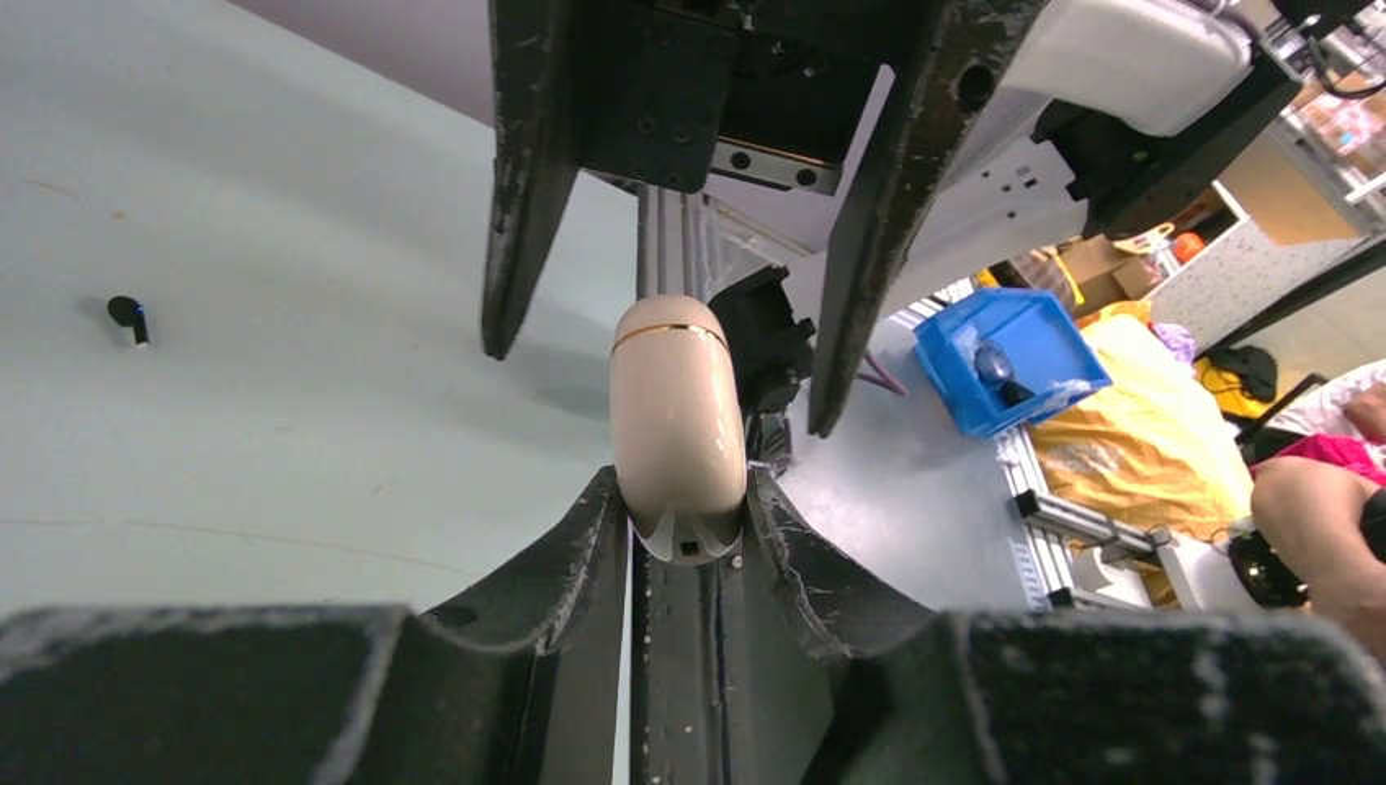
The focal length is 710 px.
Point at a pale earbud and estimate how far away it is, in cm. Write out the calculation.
Pixel: (675, 409)
Opposite edges: (664, 295), (690, 563)
Size in the image = √((690 - 664)² + (563 - 295)²) = 269 px
Physical size ≈ 4.6 cm
Distance = focal length × physical size / size in the image = 710 × 4.6 / 269 = 12.1 cm
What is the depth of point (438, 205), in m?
0.570
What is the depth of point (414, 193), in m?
0.560
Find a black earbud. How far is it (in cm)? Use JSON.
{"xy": [123, 306], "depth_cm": 38.1}
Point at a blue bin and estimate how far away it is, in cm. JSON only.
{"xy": [1017, 318], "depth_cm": 96.4}
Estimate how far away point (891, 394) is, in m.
0.800
